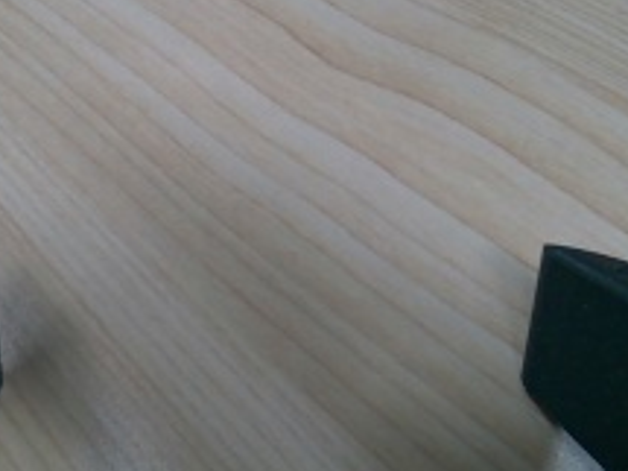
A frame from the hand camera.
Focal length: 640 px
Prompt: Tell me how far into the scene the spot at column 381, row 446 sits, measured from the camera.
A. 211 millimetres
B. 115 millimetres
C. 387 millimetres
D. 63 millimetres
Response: B.

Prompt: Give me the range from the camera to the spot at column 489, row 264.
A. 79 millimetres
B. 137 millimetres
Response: B.

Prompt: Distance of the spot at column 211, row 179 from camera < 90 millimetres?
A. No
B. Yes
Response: A.

